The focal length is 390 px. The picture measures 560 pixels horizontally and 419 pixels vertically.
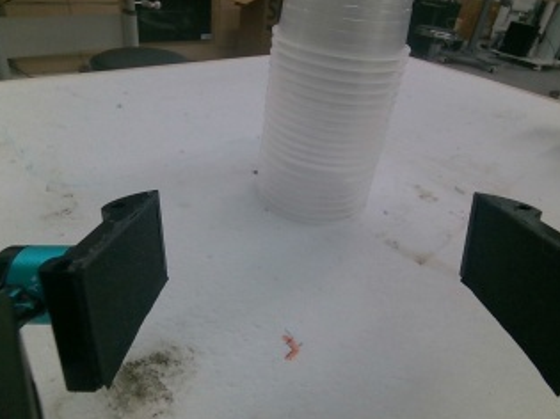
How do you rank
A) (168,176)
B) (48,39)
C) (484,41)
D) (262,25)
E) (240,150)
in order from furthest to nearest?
(484,41) > (262,25) > (48,39) > (240,150) > (168,176)

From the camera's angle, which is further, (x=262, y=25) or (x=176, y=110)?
(x=262, y=25)

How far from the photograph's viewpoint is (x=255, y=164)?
0.273m

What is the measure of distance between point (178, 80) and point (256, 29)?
2298 millimetres

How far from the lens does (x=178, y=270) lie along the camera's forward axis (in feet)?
0.579

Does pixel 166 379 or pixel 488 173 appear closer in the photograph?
pixel 166 379

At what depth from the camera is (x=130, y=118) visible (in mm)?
311

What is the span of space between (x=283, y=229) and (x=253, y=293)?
51 mm

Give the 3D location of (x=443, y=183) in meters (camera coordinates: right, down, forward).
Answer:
(0.121, -0.019, 0.285)

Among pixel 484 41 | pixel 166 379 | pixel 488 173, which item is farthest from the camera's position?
pixel 484 41

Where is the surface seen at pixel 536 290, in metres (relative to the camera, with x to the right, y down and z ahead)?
(0.053, 0.017, 0.079)

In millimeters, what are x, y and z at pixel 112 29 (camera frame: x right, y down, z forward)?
(-742, -801, 1700)

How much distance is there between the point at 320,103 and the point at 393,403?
0.131 m

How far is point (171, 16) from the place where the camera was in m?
2.374

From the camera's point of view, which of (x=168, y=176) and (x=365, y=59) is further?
(x=168, y=176)

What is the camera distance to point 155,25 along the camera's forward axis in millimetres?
2336

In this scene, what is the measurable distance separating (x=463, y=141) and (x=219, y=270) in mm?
288

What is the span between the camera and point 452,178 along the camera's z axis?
11.61 inches

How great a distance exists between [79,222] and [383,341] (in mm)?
158

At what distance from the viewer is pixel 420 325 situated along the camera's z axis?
0.167 m

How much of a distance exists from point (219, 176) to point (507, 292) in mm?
192

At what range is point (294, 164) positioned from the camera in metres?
0.207

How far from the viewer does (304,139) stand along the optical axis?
0.198 m
